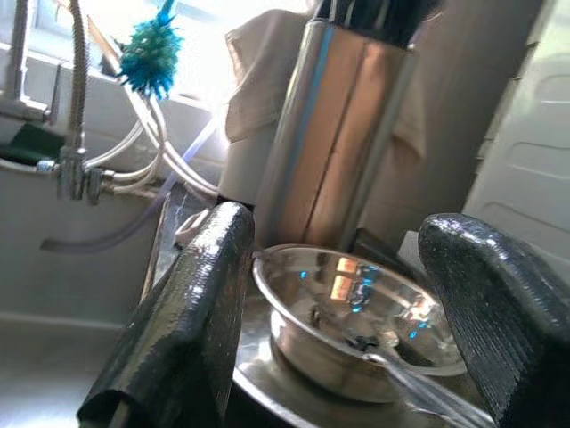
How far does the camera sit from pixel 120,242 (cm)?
I'd estimate 51.0 cm.
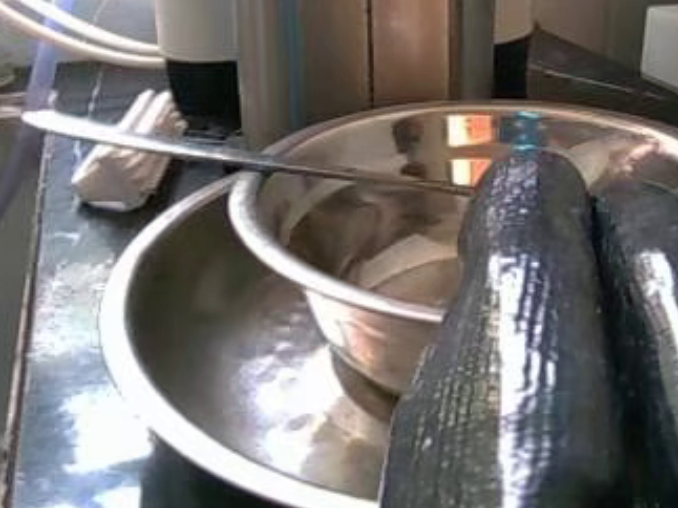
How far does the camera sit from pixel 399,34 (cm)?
I'd estimate 33.1 cm.
